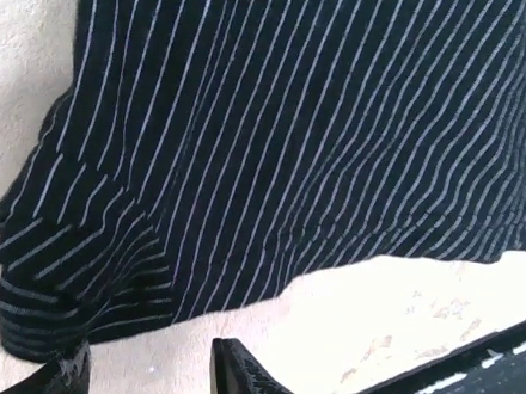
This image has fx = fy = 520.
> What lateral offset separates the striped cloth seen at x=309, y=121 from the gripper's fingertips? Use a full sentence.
The left/right displacement of the striped cloth seen at x=309, y=121 relative to the tool tip is 41 mm to the right.
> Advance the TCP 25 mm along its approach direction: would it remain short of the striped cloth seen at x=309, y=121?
Yes
